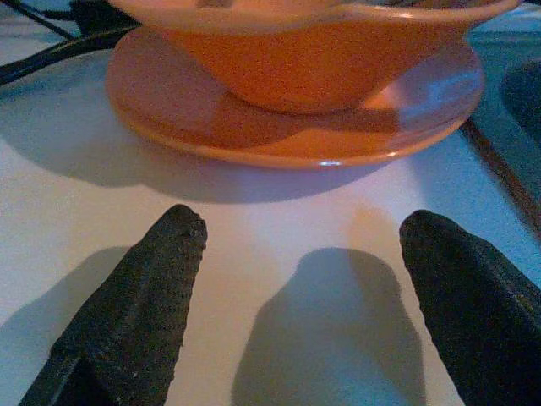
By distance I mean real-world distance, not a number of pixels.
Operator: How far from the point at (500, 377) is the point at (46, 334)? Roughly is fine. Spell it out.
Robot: Eleven centimetres
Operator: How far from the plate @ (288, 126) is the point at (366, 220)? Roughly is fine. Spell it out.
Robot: Six centimetres
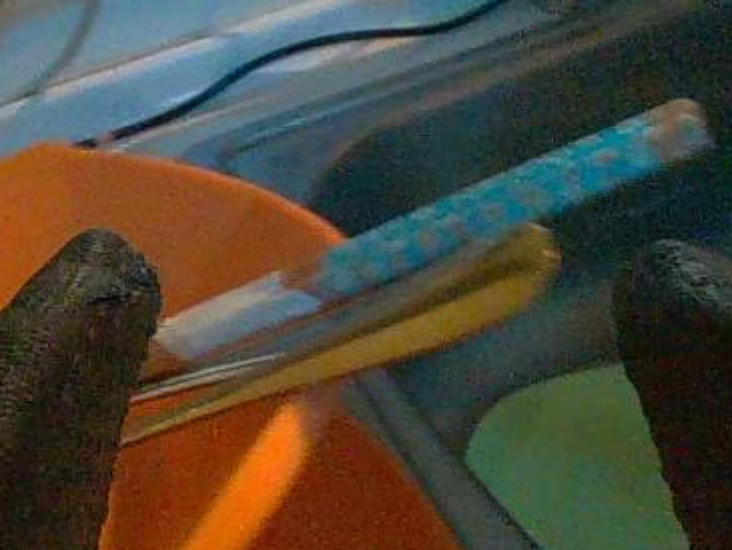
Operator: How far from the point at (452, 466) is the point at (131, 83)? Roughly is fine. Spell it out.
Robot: Thirty-one centimetres
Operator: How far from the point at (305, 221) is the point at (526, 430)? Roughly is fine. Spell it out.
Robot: Twenty-six centimetres
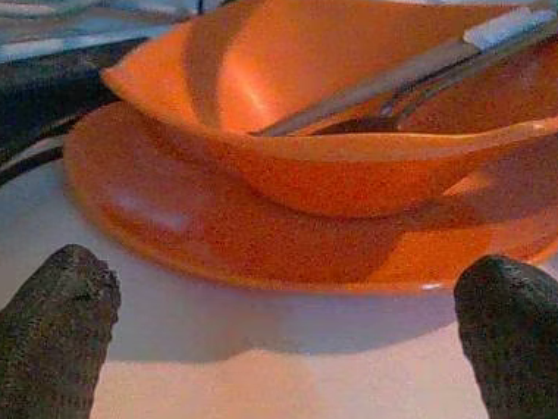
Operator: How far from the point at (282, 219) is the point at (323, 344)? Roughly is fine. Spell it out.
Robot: Six centimetres
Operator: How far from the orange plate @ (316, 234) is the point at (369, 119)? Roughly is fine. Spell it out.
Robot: Six centimetres
